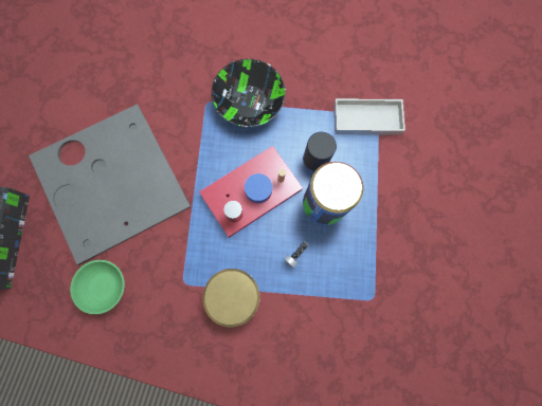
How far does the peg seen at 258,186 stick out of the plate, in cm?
2.2 cm.
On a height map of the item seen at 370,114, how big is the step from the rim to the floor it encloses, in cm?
1.6 cm.
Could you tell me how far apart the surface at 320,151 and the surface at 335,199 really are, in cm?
9.8 cm.
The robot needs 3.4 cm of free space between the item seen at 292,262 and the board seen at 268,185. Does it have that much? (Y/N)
Y.
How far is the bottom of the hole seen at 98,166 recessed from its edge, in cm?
0.6 cm.
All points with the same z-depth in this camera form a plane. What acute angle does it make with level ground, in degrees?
12°.
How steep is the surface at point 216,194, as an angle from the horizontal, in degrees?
0°.
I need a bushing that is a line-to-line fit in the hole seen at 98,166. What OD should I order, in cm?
2.5 cm.
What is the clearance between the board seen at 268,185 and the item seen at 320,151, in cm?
2.9 cm.
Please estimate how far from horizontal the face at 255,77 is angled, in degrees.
44°.
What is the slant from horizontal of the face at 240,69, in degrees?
48°.
